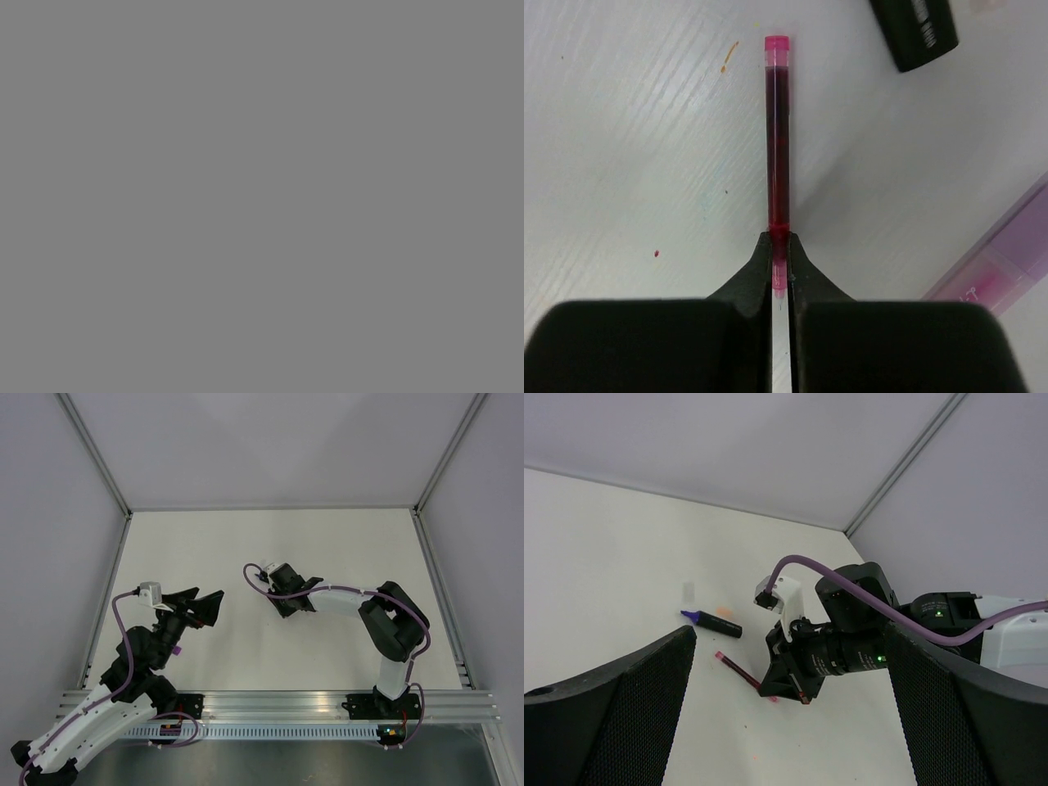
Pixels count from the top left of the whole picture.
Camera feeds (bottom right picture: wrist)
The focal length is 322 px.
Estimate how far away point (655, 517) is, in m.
0.604
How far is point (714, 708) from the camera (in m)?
0.415
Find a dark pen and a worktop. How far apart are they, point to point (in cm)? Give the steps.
Dark pen: pixel (719, 625), depth: about 49.2 cm
Worktop: pixel (606, 557), depth: about 48.4 cm
Offset in the image plane: about 20.1 cm
Depth offset = 49.2 - 48.4 = 0.8 cm
Distance = sqrt(offset in the image plane^2 + depth offset^2) = sqrt(20.1^2 + 0.8^2) = 20.1 cm
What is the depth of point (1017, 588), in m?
0.719
